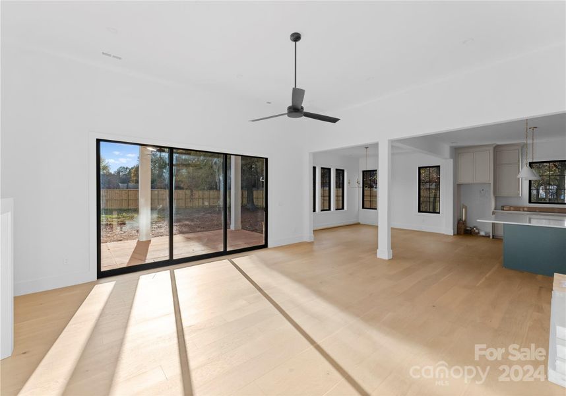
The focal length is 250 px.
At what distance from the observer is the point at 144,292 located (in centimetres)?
357

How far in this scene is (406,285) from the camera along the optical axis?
387cm

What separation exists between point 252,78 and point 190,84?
1.24 meters

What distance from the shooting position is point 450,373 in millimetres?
2020

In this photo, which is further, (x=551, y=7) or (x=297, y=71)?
(x=297, y=71)

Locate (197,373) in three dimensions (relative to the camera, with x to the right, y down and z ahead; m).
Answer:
(-0.69, 1.40, 2.02)

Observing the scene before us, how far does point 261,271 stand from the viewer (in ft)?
14.8

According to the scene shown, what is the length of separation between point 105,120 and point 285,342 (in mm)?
4291

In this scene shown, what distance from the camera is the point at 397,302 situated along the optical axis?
10.7 feet

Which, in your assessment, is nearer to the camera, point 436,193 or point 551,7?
point 551,7

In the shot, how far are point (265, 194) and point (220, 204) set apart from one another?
1.27 metres

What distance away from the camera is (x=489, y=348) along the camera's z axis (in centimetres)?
232

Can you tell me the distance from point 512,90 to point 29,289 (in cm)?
757

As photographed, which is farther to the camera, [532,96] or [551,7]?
[532,96]

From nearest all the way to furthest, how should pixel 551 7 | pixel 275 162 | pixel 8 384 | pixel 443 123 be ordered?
pixel 8 384
pixel 551 7
pixel 443 123
pixel 275 162

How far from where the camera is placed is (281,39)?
334 centimetres

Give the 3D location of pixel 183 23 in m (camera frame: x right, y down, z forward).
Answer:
(-1.19, -2.09, 3.02)

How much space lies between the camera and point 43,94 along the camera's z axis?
11.9 ft

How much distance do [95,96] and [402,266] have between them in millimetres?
6105

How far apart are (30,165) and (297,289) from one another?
4177 millimetres

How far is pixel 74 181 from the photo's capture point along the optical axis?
12.7 ft

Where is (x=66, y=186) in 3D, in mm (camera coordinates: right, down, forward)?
(-3289, -175, 3818)

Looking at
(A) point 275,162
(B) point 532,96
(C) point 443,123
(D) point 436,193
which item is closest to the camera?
(B) point 532,96
